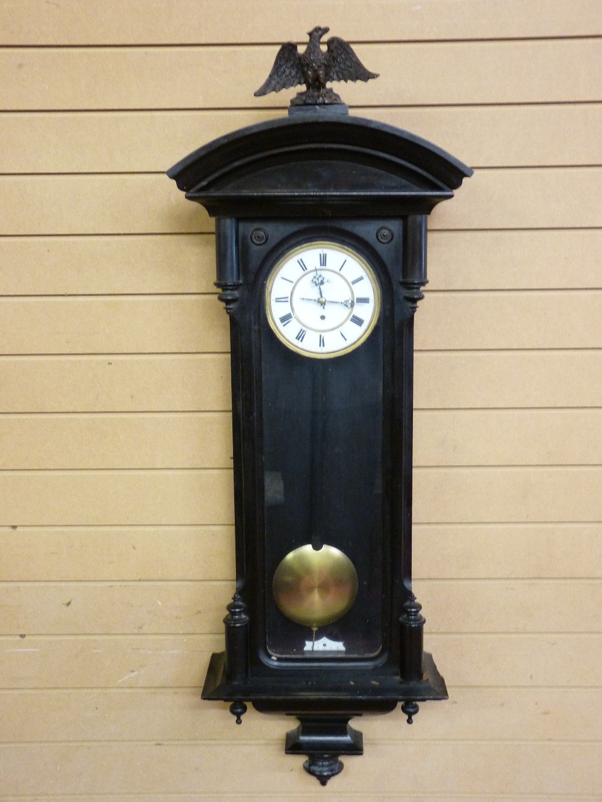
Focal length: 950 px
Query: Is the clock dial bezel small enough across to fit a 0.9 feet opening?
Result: yes
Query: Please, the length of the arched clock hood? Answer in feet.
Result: Around 1.3 feet, longest side.
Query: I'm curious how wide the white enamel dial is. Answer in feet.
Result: 0.5 feet wide.
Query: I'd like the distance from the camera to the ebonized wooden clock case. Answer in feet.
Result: Maybe 4.4 feet.
